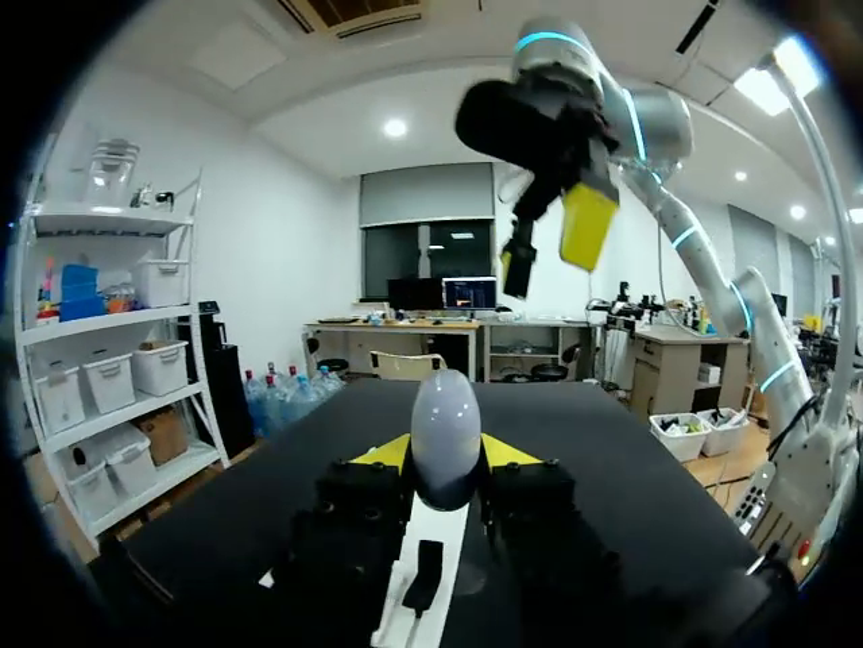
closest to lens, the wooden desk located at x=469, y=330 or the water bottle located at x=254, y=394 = water bottle
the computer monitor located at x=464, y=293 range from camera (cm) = 266.6
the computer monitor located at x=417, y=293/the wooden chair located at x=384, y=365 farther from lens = computer monitor
